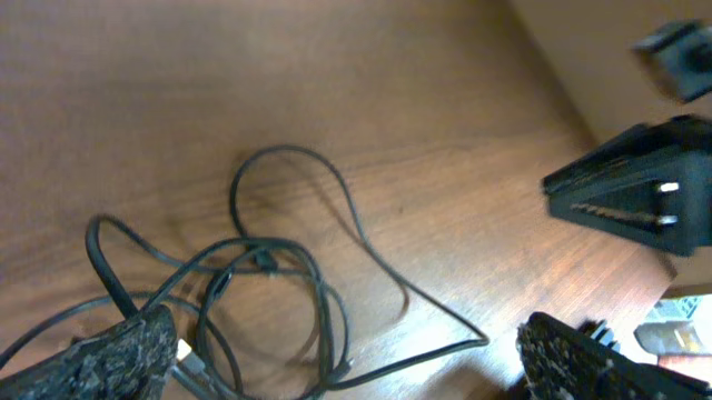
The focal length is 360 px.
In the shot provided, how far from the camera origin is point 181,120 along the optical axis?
0.374m

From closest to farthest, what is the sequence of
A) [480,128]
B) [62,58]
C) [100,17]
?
[62,58]
[100,17]
[480,128]

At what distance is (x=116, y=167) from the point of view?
0.328 metres

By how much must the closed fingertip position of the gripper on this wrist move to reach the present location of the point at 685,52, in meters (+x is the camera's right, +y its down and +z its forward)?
(0.182, -0.115, 0.102)

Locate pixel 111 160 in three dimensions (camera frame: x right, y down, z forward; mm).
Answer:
(-225, -37, 329)

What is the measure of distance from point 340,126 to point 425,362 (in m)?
0.302

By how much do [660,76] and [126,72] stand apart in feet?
1.463

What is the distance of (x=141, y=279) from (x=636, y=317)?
2.473 feet

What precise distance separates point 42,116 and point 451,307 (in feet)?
1.519

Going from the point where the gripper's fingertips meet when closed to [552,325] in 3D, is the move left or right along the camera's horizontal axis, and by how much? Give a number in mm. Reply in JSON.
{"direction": "right", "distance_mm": 48}

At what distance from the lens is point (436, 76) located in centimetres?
61.1

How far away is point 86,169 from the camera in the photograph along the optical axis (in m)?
0.316

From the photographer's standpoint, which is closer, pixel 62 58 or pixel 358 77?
pixel 62 58

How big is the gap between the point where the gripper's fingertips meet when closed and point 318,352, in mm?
282

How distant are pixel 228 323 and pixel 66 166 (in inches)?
7.76

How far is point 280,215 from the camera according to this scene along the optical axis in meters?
0.386

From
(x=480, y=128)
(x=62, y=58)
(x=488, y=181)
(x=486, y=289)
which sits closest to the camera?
(x=62, y=58)

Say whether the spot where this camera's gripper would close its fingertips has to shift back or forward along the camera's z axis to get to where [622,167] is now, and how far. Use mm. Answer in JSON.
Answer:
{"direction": "forward", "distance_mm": 136}

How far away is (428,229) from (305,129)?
20.3 centimetres

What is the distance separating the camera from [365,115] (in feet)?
1.635

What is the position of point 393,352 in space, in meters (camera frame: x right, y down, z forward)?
(0.039, 0.163, 0.387)

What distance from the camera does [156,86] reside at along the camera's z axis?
375mm

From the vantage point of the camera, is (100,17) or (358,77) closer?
(100,17)

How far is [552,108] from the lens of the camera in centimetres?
76.2

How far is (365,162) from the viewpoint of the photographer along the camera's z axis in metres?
0.466

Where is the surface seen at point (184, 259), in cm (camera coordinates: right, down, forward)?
(-15.6, 5.3, 32.6)
